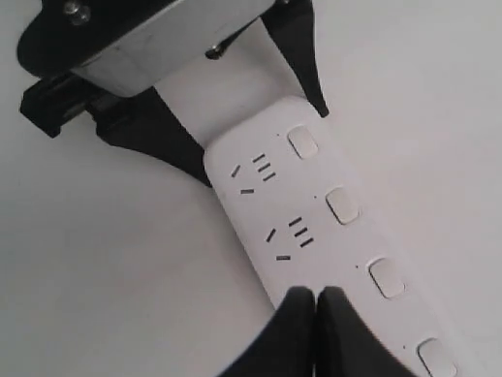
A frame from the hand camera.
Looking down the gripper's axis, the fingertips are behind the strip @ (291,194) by 133 millimeters.
